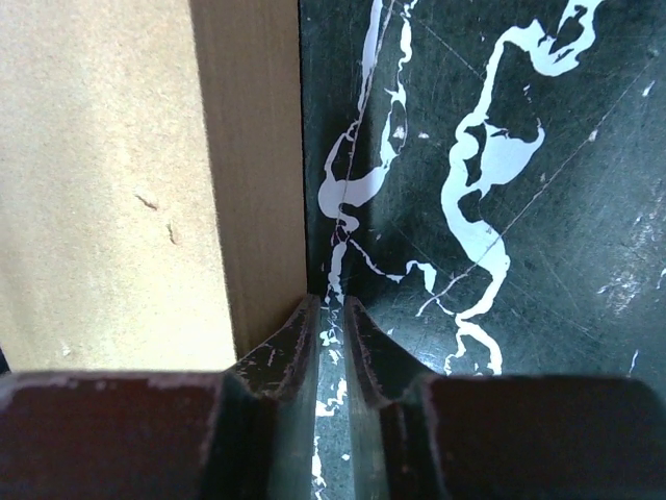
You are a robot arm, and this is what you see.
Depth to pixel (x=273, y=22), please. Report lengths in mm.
~98 mm

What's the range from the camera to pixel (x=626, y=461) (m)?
~0.030 m

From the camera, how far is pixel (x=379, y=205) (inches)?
~5.2 in

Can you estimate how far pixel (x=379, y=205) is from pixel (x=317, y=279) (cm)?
~3.8 cm

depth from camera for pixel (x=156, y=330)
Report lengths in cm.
~11.0 cm

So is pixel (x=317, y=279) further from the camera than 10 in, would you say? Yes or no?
No

